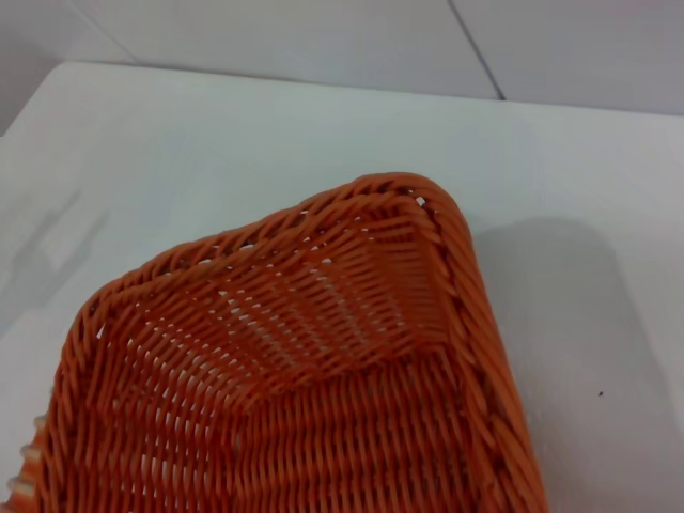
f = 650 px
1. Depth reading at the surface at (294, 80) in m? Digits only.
0.486
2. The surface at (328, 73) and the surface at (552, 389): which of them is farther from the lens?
surface at (328, 73)
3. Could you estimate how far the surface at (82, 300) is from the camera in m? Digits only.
0.477
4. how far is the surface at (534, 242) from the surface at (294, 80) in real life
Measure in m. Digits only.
0.247
